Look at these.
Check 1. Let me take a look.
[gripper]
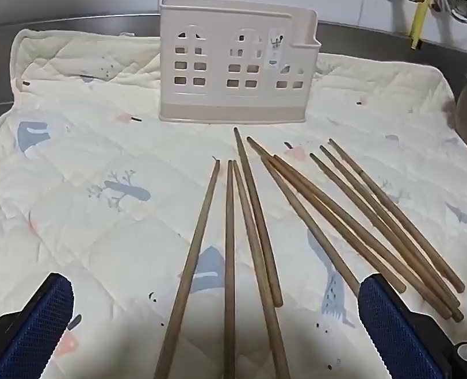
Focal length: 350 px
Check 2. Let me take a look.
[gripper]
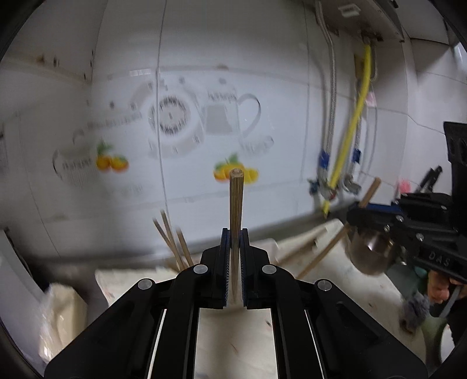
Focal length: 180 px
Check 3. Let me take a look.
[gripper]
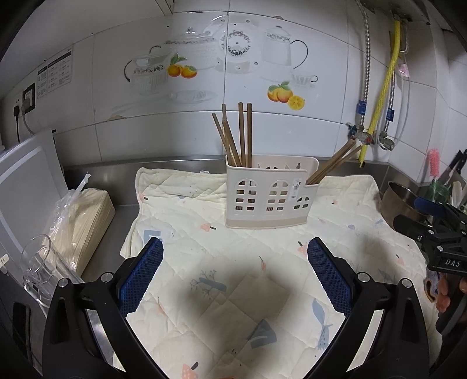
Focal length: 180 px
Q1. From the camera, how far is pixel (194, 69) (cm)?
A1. It's roughly 31.6 centimetres from the lens.

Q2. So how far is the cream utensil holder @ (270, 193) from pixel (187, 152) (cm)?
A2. Close to 22.1 centimetres.

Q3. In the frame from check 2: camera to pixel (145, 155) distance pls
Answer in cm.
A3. Maybe 28.4 centimetres.

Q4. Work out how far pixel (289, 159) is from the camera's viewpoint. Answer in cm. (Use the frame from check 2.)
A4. It's roughly 40.6 centimetres from the lens.

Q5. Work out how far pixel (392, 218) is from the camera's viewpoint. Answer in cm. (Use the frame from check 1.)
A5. It's roughly 32.5 centimetres from the lens.

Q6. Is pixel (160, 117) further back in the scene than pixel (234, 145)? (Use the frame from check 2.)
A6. No

